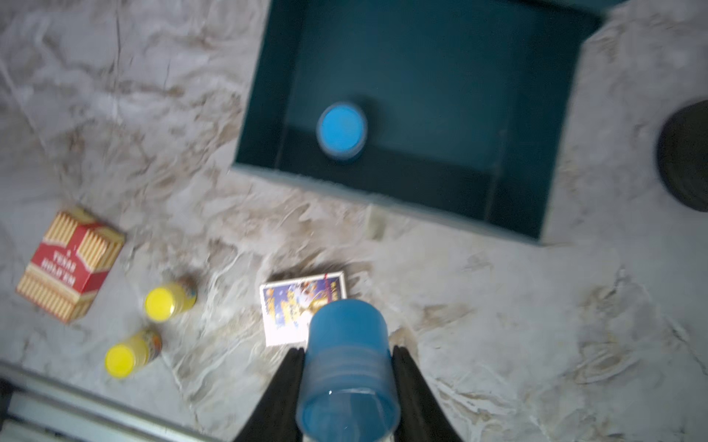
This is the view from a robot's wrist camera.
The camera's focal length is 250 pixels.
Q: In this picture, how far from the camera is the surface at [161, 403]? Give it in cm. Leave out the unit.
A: 27.6
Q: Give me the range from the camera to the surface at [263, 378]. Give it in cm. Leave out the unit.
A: 27.3
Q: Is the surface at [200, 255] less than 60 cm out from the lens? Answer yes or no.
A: Yes
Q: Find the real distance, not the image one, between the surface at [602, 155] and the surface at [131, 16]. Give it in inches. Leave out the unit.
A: 21.9
